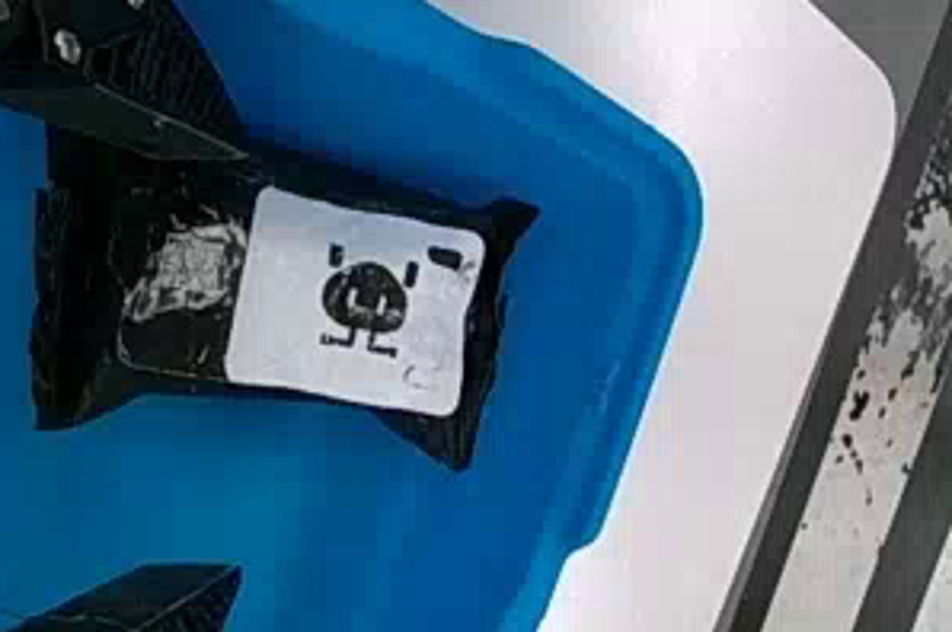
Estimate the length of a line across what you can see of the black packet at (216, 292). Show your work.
Actual span ~ 12.3 cm
Opposite edges: (40, 276), (502, 319)
Span in pixels = sqrt((502 - 40)**2 + (319 - 276)**2) = 464 px
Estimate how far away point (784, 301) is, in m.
0.34
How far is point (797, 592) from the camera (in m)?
1.73
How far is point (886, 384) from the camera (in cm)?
171.6
